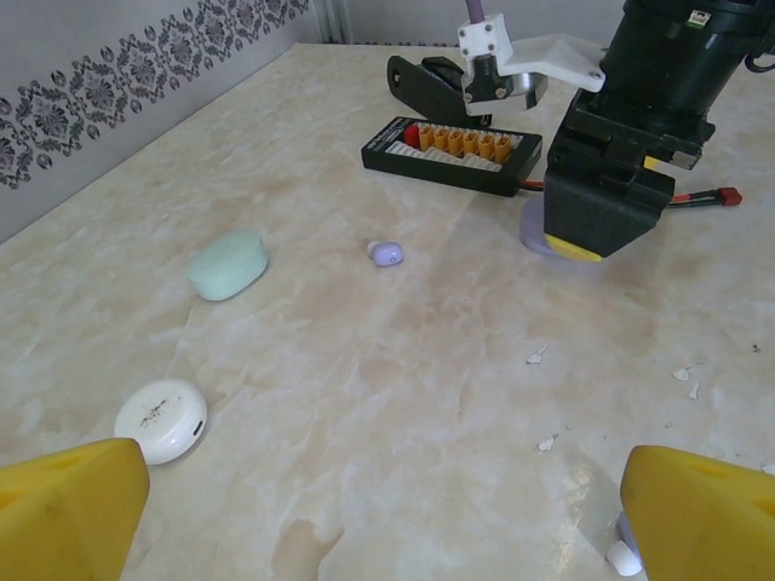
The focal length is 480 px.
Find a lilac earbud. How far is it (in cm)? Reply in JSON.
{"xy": [385, 253], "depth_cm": 33.0}
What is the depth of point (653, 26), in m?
0.201
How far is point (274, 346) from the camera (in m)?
0.303
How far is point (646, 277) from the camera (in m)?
0.291
